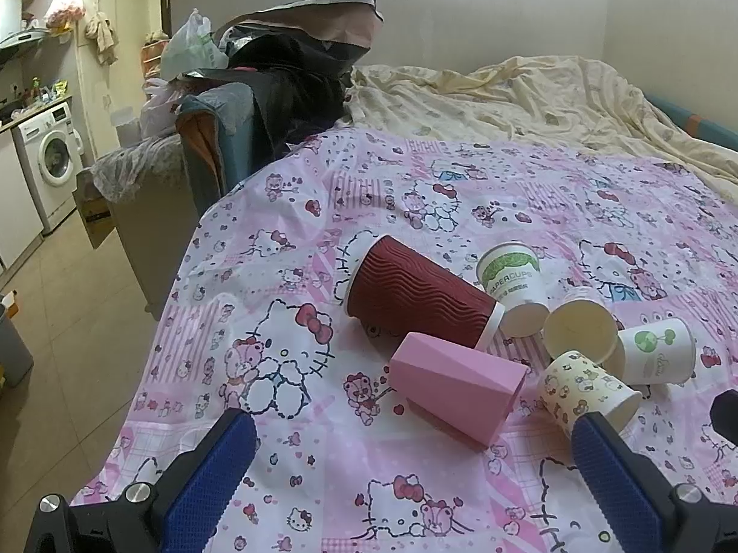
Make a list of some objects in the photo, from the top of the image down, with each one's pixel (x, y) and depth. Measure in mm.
white plastic bag: [192, 48]; 753 mm
white plastic bag: [157, 115]; 634 mm
white green paper cup: [509, 272]; 363 mm
dark red ripple cup: [394, 288]; 312 mm
white green paper cup: [663, 351]; 289 mm

